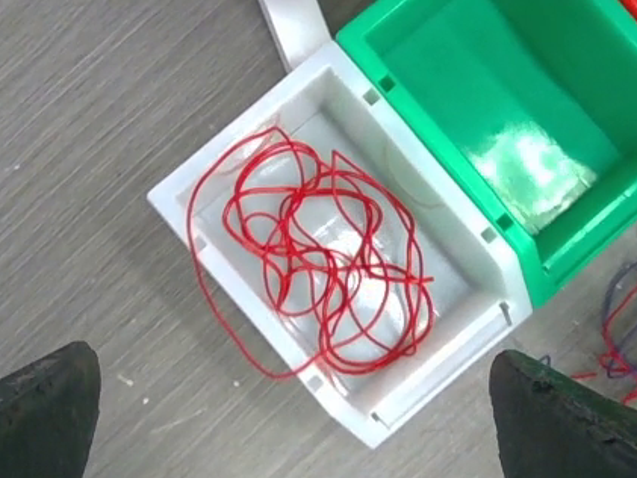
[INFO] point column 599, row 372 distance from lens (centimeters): 39.9
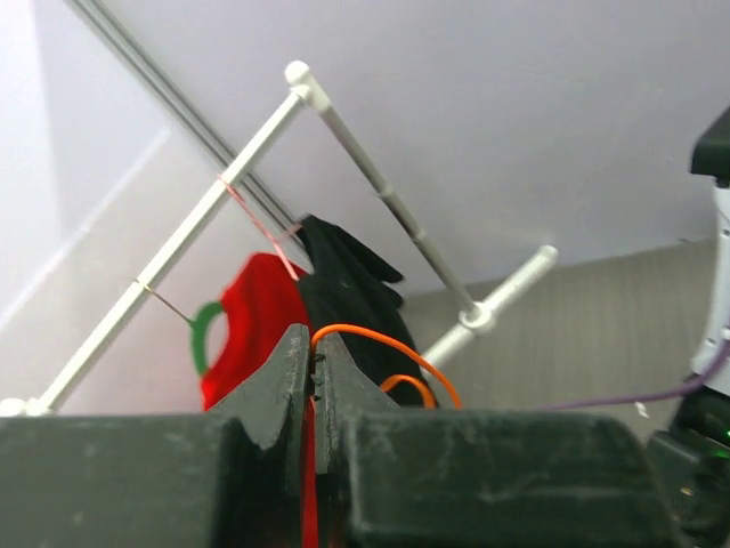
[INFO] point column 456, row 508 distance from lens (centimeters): 3.1
